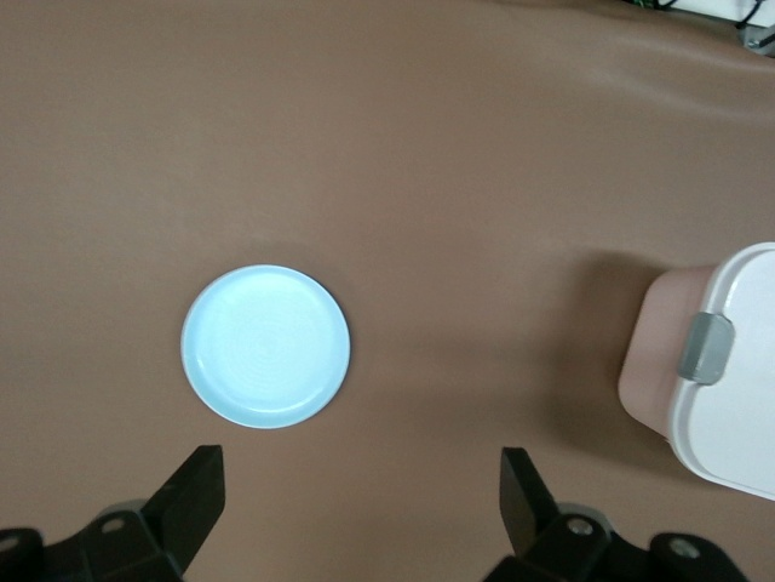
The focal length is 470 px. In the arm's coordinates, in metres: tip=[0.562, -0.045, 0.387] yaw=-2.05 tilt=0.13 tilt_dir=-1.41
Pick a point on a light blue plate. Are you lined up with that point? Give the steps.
Light blue plate: at (264, 344)
Spot straight below the gripper: (349, 347)
Offset right in the picture ≈ -0.098 m
Offset up in the picture ≈ 0.004 m
Picture right, in the arm's axes = (cos(yaw), sin(yaw)) = (cos(-2.05), sin(-2.05)) = (-0.461, -0.887)
Picture up, in the arm's axes = (-sin(yaw), cos(yaw)) = (0.887, -0.461)
Move = offset right * picture right + offset up * picture up = -0.098 * (-0.461, -0.887) + 0.004 * (0.887, -0.461) = (0.049, 0.085) m
New position = tip + move = (0.562, -0.045) + (0.049, 0.085) = (0.611, 0.040) m
Length of the move = sqrt(0.049^2 + 0.085^2) = 0.098 m
Lined up (within 0.02 m)? 0.098 >= 0.02, so no
